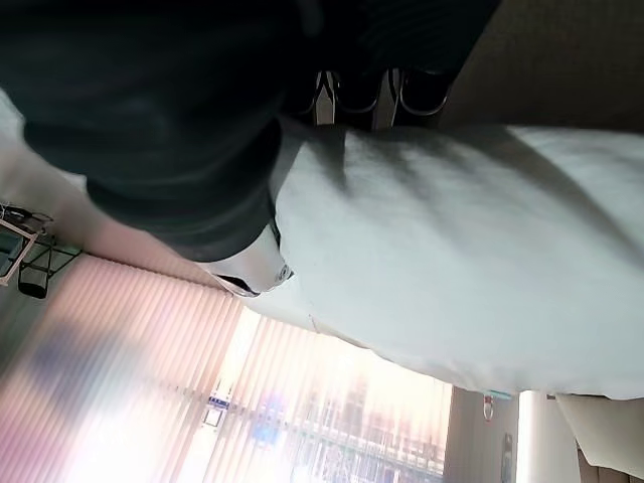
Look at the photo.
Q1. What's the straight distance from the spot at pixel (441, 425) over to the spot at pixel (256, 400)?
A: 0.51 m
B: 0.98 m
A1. B

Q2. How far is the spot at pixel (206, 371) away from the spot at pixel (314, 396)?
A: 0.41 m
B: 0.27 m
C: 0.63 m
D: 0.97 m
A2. C

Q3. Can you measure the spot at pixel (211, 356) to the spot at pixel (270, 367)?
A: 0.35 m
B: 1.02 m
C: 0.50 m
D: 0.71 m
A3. A

